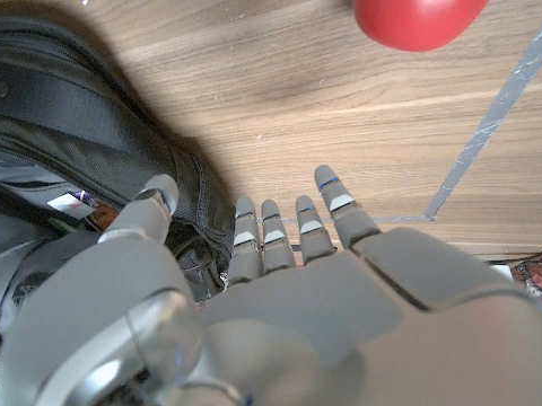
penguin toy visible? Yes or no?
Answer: no
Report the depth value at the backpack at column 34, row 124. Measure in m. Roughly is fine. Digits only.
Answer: 0.19
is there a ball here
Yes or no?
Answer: yes
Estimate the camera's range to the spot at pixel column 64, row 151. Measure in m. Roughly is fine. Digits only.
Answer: 0.20
